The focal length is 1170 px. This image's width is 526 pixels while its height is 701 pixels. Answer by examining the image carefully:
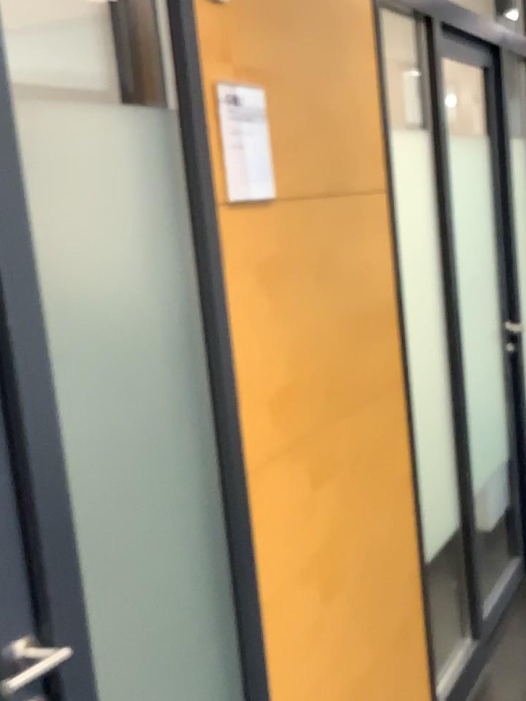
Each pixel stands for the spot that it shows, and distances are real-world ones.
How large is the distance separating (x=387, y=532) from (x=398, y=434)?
259mm

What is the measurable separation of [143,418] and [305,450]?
0.66 meters

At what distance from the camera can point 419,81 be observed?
3505 mm

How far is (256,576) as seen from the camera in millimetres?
2198

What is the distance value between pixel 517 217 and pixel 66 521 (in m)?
3.14

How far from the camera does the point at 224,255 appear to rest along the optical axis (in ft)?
7.02

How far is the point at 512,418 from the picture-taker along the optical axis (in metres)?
4.48

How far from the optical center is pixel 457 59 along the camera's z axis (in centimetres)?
381

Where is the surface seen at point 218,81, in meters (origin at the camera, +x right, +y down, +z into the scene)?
(-0.08, -0.49, 2.17)

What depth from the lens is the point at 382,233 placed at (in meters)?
2.95

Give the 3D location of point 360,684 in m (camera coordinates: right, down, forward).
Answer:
(0.23, 0.78, 2.70)

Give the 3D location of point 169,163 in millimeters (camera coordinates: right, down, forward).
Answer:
(-157, -317, 2028)

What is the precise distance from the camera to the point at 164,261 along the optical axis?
6.54 feet

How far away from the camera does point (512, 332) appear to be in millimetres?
4434

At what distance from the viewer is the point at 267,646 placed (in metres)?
2.25
